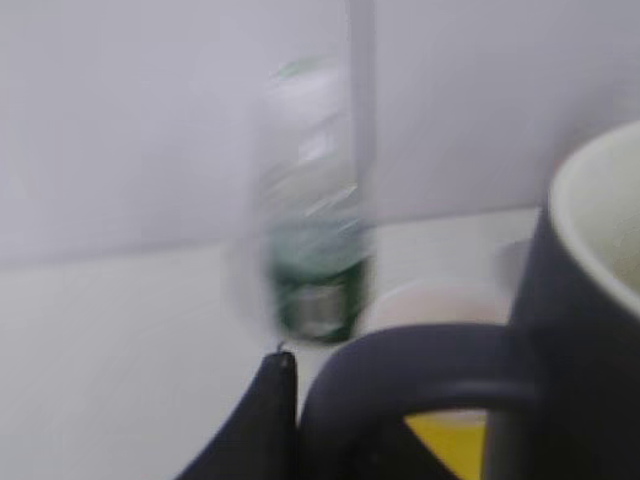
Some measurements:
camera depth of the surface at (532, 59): 393 mm
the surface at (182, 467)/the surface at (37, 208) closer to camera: the surface at (182, 467)
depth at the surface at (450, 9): 364 mm
